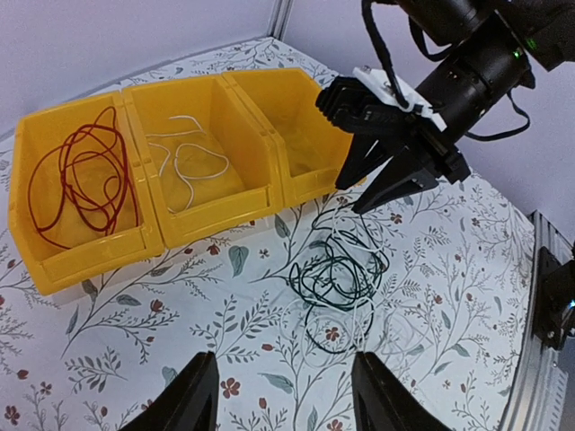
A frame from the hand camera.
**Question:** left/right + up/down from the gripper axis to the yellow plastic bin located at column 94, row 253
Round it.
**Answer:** 0.15 m to the left, 0.04 m down

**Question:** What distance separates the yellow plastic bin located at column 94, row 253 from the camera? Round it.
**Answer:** 0.21 m

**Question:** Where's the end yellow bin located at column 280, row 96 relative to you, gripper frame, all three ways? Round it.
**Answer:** 0.01 m to the left, 0.06 m up, 0.37 m forward

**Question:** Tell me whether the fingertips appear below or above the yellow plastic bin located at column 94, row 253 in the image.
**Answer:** below

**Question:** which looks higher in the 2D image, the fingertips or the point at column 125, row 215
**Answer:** the point at column 125, row 215

